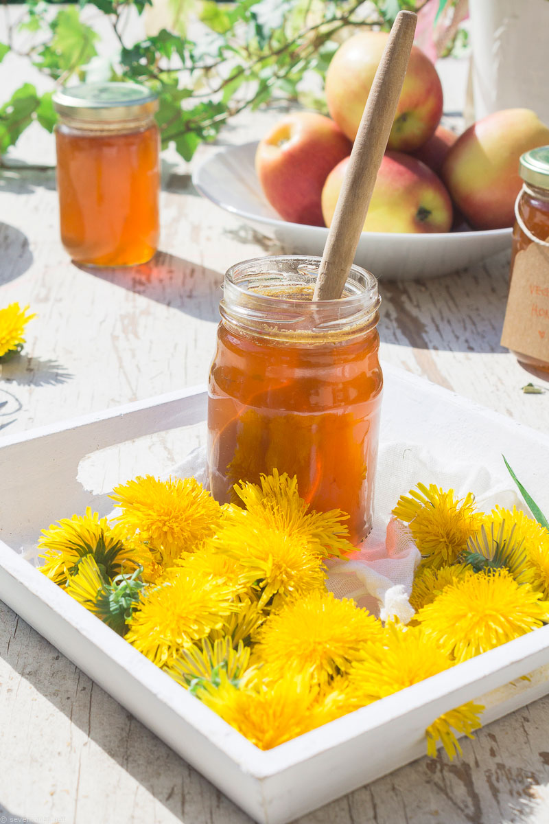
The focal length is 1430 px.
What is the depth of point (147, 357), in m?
0.859
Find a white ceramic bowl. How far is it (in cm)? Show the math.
Position in the image: (372, 246)
Edges: (193, 180), (508, 246)
Apparent size = √((508 - 193)² + (246 - 180)²) = 322 px
Physical size ≈ 21.4 cm
Depth = focal length · physical size / apparent size = 1430 · 21.4 / 322 = 95.0 cm
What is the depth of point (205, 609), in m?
0.559
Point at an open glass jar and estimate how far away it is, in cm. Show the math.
Position in the image: (296, 386)
Edges: (281, 255), (355, 542)
Apparent size = √((355 - 281)² + (542 - 255)²) = 296 px
Physical size ≈ 13.0 cm
Depth = focal length · physical size / apparent size = 1430 · 13.0 / 296 = 62.8 cm
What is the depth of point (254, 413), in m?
0.625
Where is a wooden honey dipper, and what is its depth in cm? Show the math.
Position in the image: (364, 160)
Edges: (325, 298), (409, 12)
Apparent size = √((409 - 325)² + (298 - 12)²) = 298 px
Physical size ≈ 12.9 cm
Depth = focal length · physical size / apparent size = 1430 · 12.9 / 298 = 61.9 cm
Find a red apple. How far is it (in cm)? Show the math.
Position in the image: (397, 196)
Edges: (323, 188), (450, 204)
Apparent size = √((450 - 323)² + (204 - 188)²) = 128 px
Physical size ≈ 8.3 cm
Depth = focal length · physical size / apparent size = 1430 · 8.3 / 128 = 92.7 cm
